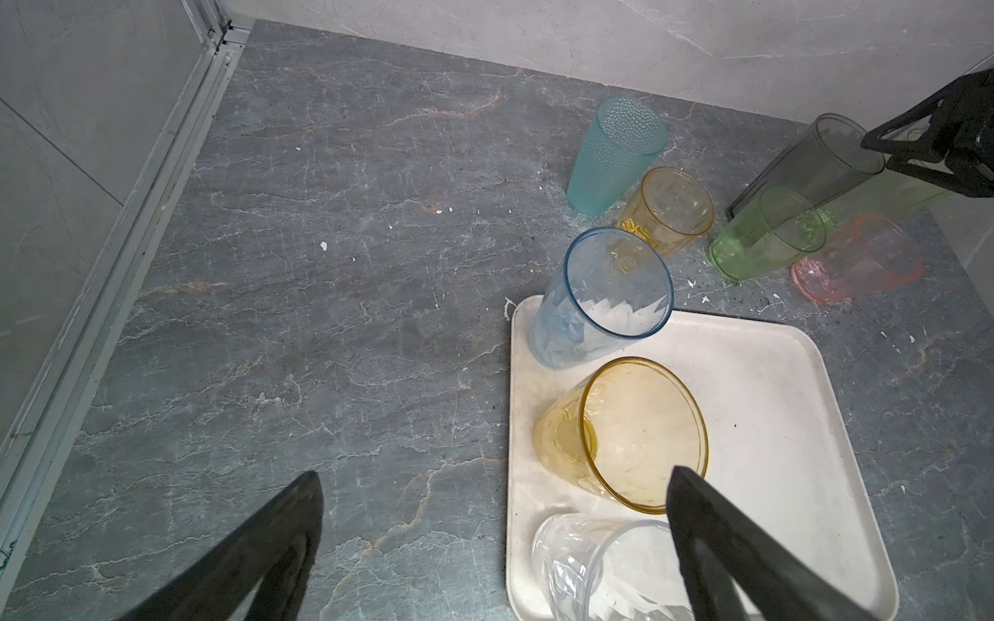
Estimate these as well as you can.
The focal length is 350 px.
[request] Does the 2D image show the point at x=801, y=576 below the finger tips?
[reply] yes
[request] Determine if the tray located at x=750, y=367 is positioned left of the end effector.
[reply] no
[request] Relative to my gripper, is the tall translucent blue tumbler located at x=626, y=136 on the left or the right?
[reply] right
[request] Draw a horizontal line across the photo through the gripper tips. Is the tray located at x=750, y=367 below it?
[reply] no
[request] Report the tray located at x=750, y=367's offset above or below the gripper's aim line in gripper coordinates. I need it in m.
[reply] down by 0.165m
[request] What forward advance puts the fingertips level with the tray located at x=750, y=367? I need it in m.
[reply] 0.262m
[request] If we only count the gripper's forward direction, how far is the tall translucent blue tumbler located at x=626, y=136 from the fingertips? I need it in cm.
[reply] 34.5cm
